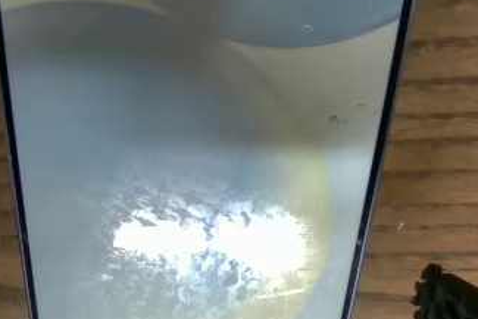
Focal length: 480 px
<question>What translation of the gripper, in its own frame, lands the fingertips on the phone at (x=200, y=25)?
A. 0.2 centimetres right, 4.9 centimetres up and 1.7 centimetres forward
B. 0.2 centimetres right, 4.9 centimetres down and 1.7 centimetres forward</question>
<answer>A</answer>
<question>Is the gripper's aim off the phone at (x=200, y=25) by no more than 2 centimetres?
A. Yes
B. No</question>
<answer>B</answer>
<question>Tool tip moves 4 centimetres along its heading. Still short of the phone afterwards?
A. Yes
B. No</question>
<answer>B</answer>
